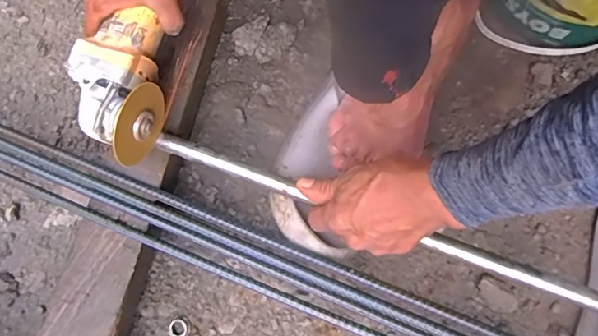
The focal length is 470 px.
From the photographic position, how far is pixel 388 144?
491 mm

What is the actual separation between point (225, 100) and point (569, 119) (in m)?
0.38

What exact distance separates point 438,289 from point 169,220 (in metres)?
0.30

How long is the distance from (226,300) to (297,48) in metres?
0.31

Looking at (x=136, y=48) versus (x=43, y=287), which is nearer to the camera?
(x=136, y=48)

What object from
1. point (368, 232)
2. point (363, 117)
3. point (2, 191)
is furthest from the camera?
point (2, 191)

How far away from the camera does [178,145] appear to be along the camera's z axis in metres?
0.48

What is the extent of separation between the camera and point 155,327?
1.671 ft

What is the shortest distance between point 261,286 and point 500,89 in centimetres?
36.4

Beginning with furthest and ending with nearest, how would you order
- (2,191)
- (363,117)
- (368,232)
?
(2,191)
(363,117)
(368,232)

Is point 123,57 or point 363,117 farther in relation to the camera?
point 363,117

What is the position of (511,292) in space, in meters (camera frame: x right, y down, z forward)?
(0.224, 0.132, 0.509)

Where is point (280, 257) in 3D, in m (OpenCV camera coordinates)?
(-0.021, 0.098, 0.518)

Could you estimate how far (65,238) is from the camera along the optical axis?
54.0 centimetres

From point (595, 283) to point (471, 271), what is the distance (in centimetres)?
12.1

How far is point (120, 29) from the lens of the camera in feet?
1.44

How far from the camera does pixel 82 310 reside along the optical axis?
45.5cm

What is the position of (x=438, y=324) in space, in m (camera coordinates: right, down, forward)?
(0.148, 0.166, 0.509)

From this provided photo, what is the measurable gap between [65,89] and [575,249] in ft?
2.09

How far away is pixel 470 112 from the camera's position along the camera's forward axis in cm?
56.4

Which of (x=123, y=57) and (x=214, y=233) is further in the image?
(x=214, y=233)

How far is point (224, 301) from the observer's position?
51.1 centimetres

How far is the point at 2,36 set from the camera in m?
0.61
